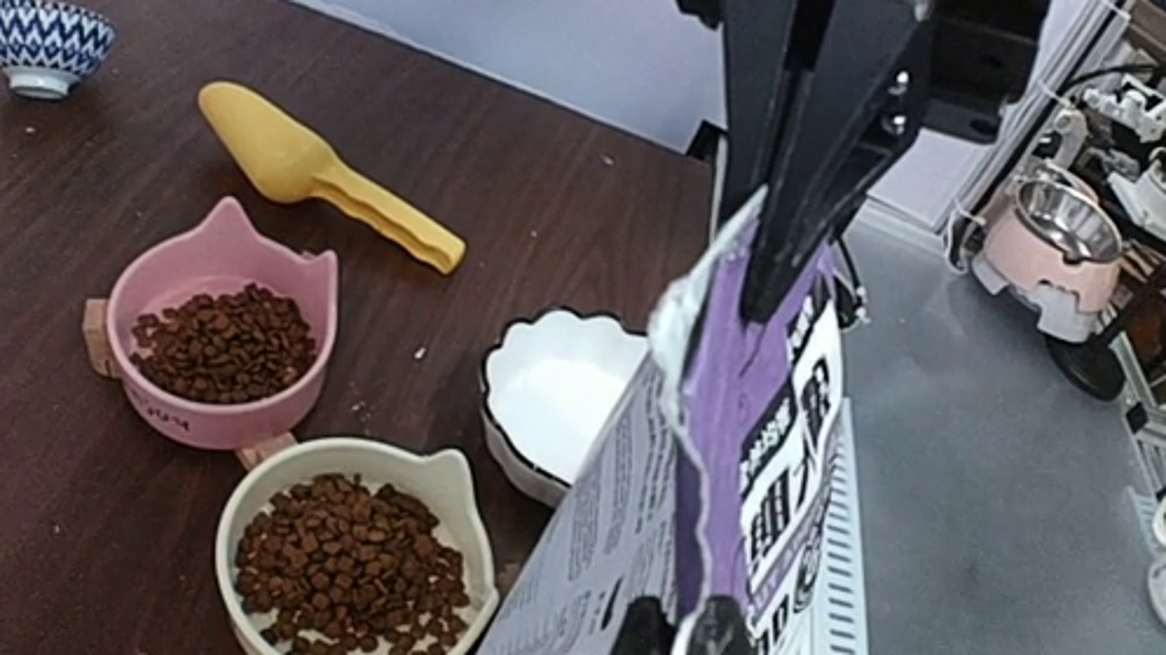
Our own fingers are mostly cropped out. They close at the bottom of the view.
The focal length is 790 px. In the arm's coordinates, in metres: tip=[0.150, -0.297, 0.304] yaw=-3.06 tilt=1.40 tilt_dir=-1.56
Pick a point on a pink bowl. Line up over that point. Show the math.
Pink bowl: at (218, 258)
Going straight down, the gripper lands: below the picture
Error right in the picture ≈ -0.195 m
Error up in the picture ≈ 0.276 m
Picture right, in the arm's axes = (cos(yaw), sin(yaw)) = (cos(-3.06), sin(-3.06)) = (-0.997, -0.082)
Picture up, in the arm's axes = (-sin(yaw), cos(yaw)) = (0.082, -0.997)
Move = error right × picture right + error up × picture up = -0.195 × (-0.997, -0.082) + 0.276 × (0.082, -0.997) = (0.217, -0.259) m
Target = tip + move = (0.150, -0.297) + (0.217, -0.259) = (0.367, -0.556) m
Length of the move = √(0.217² + (-0.259)²) = 0.338 m
Lined up before the move (within 0.02 m)? 0.338 ≥ 0.02, so no
